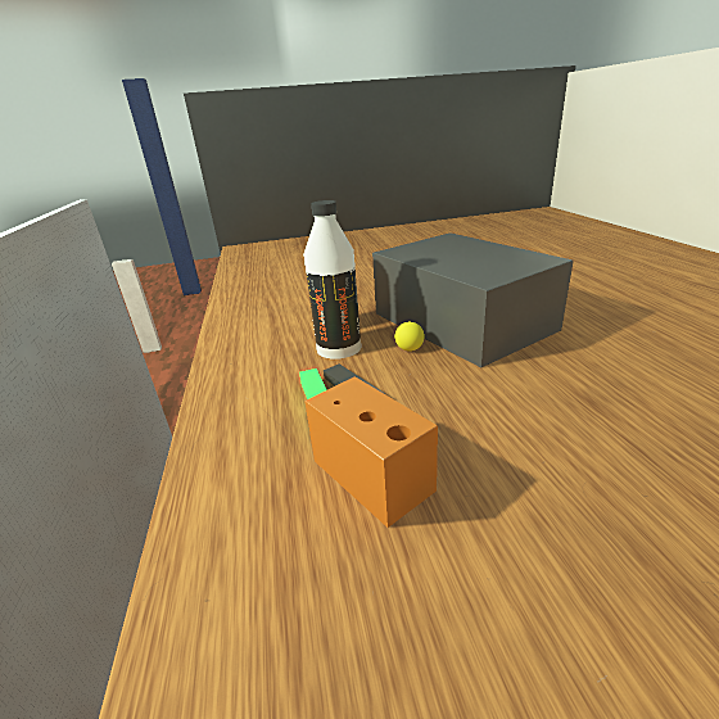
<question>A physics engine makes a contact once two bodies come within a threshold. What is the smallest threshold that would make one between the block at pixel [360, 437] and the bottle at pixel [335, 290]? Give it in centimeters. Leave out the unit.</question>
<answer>16.8</answer>
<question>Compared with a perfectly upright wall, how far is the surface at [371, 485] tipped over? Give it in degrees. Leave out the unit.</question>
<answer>0</answer>
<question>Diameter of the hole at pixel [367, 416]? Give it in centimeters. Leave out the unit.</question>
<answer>1.4</answer>
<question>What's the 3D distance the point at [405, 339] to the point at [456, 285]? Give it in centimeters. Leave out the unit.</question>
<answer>9.7</answer>
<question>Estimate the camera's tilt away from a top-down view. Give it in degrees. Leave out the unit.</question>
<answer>61</answer>
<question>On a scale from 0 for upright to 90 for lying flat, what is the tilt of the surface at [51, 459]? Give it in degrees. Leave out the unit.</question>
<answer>0</answer>
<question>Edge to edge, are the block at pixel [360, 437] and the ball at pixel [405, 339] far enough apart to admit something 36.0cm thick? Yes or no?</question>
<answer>no</answer>
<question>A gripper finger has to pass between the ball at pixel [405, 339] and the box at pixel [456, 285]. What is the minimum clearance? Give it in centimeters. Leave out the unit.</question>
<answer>1.6</answer>
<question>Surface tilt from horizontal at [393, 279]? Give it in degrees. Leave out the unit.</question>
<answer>90</answer>
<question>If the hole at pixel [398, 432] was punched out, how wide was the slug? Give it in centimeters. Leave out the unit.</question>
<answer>1.9</answer>
